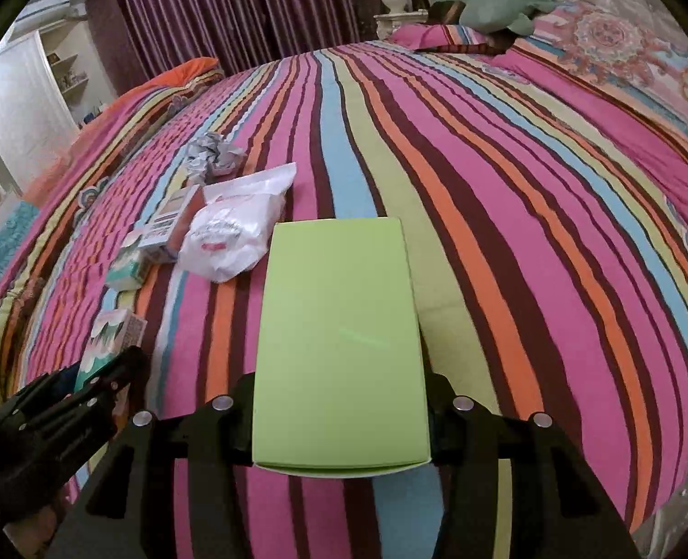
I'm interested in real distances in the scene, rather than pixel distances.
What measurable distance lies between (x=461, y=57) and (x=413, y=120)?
524mm

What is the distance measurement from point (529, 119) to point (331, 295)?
0.395 metres

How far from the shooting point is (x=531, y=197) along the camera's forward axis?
7.42 inches

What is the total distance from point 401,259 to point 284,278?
4.0 cm

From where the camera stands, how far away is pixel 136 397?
5.90 inches

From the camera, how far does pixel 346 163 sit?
0.839 feet

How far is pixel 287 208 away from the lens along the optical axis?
231 mm

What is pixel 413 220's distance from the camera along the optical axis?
0.195 m

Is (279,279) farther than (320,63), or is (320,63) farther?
(320,63)

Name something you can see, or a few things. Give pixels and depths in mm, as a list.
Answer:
- green box (339, 344): 80 mm

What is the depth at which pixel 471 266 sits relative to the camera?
0.538ft

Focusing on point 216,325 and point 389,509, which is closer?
point 389,509

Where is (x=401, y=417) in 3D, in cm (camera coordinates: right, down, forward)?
(1.5, 3.7, 6.7)

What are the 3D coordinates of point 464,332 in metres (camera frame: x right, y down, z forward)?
(0.066, 0.029, 0.141)

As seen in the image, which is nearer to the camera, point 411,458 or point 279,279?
point 411,458

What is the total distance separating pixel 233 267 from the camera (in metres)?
0.178

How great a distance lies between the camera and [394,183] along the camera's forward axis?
22.4 cm

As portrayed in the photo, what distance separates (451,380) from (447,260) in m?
0.078
